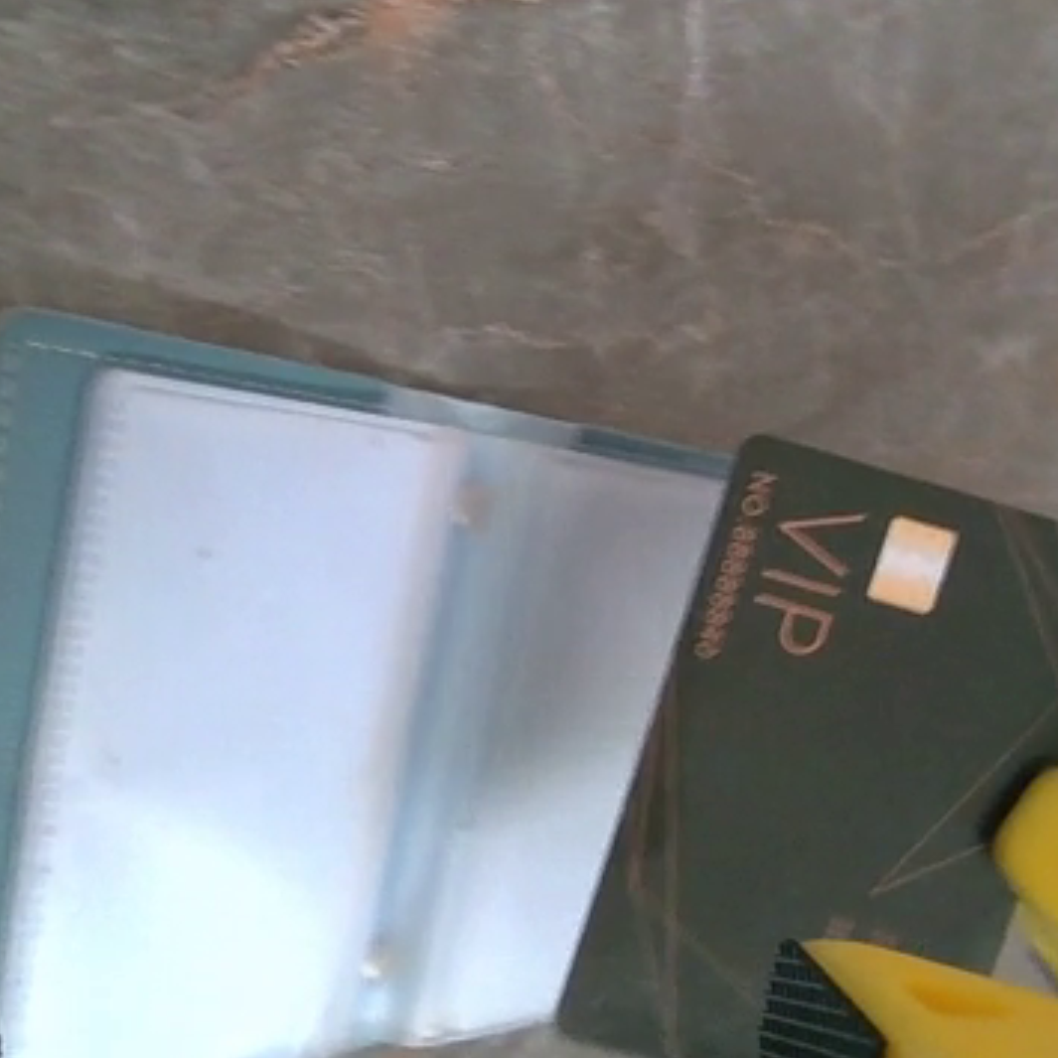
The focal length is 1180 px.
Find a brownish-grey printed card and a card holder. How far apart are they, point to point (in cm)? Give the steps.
Brownish-grey printed card: pixel (895, 639), depth ≈ 15.0 cm
Card holder: pixel (299, 645), depth ≈ 15.2 cm
Difference across the image ≈ 7.7 cm
Depth difference = 15.2 − 15.0 = 0.2 cm
Total distance = √(difference across the image² + depth difference²) = √(7.7² + 0.2²) = 7.7 cm
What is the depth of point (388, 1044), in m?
0.198
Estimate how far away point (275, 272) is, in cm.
15.0
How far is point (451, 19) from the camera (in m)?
0.159
